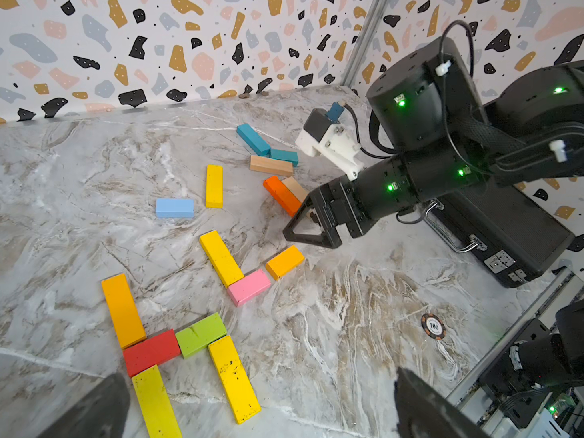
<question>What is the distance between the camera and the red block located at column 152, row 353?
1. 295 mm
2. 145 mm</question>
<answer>1</answer>
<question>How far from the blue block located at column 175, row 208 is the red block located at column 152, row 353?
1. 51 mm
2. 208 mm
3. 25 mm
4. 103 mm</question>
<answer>2</answer>
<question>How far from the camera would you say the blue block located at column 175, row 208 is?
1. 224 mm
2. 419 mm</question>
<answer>2</answer>
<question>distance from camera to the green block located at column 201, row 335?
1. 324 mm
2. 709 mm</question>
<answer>1</answer>
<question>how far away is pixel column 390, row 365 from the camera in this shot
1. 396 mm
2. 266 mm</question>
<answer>1</answer>
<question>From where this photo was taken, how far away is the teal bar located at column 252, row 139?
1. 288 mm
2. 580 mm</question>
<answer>2</answer>
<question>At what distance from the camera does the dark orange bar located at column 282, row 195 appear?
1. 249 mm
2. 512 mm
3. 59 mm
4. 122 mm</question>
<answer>2</answer>
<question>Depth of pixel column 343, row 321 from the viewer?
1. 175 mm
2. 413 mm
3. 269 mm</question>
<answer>2</answer>
